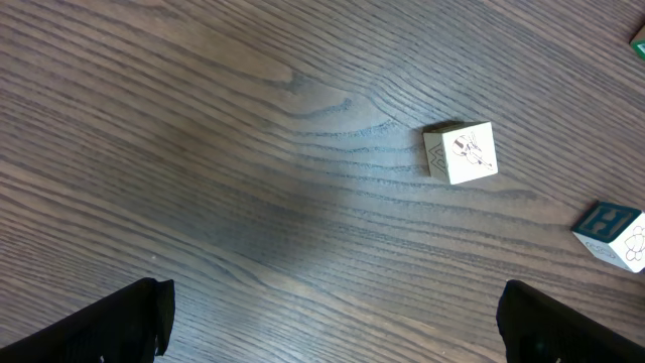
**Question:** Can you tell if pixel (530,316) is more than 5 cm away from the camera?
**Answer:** yes

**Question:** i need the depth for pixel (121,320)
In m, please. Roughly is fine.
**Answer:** Maybe 0.08 m.

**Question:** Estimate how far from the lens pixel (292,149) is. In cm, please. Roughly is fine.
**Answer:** Depth: 21 cm.

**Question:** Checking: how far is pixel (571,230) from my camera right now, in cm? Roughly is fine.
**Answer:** It's 24 cm away.

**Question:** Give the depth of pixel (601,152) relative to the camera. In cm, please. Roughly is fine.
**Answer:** Maybe 23 cm.

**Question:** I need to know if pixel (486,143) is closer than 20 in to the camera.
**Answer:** yes

